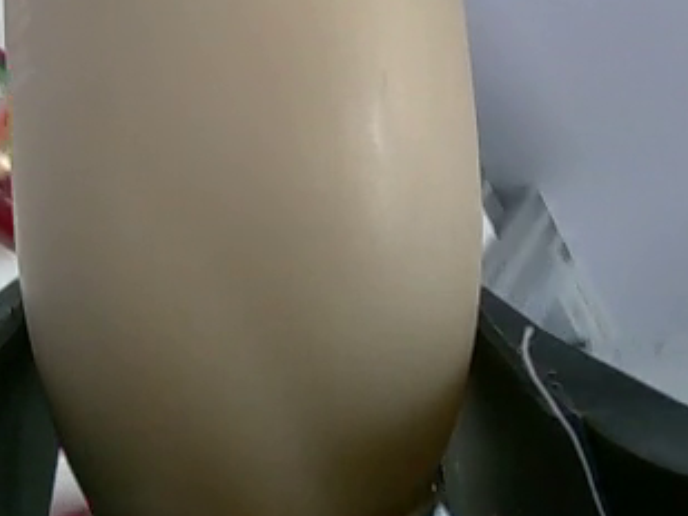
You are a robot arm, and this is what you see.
If I'm looking through this camera, how far away is the spot at pixel (392,132)? Report lengths in inches. Don't use digits.
Answer:
four inches
If I'm looking through this camera, how far away is the spot at pixel (163,352)? Report lengths in inches. Don't use digits.
Answer:
four inches
If I'm looking through this camera, how far away is the spot at pixel (662,250)? Report lengths in inches. Don't use digits.
Answer:
thirty-five inches
If I'm looking through this camera, how far away is the spot at pixel (170,23)? Report lengths in inches. Don't use digits.
Answer:
three inches
If I'm looking through this camera, how far away is the spot at pixel (475,499)? Report lengths in inches. Don't use digits.
Answer:
four inches
If I'm looking through this camera, how far away is the spot at pixel (433,310)? Report lengths in inches. Don't use digits.
Answer:
four inches
How far is it from the spot at pixel (163,352) over to the spot at pixel (686,78)? Report lengths in inches. Don't use digits.
Answer:
thirty inches
Give the 3D distance separating the spot at pixel (662,250) and the spot at pixel (475,499). Report lengths in inches. Don't use digits.
Answer:
thirty-three inches
